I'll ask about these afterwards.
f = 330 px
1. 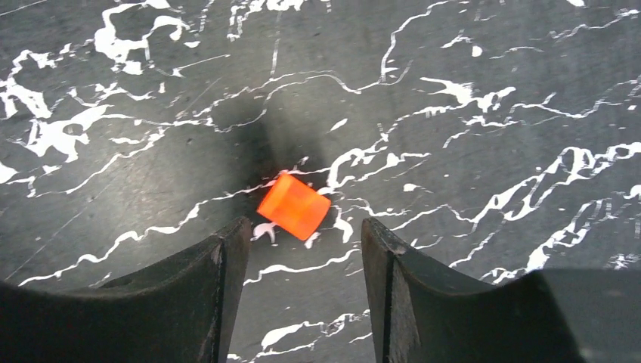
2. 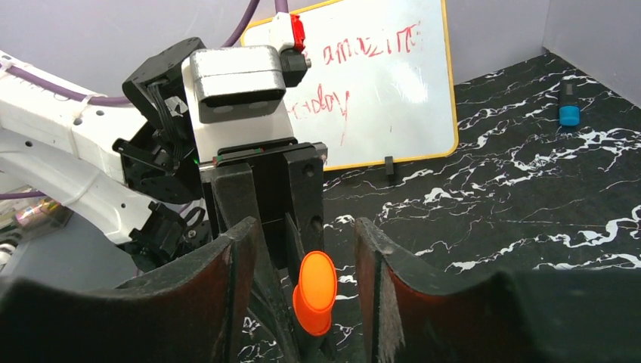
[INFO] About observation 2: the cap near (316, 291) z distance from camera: 132 mm
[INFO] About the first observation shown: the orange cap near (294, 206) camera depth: 174 mm
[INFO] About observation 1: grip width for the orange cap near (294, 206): 32 mm
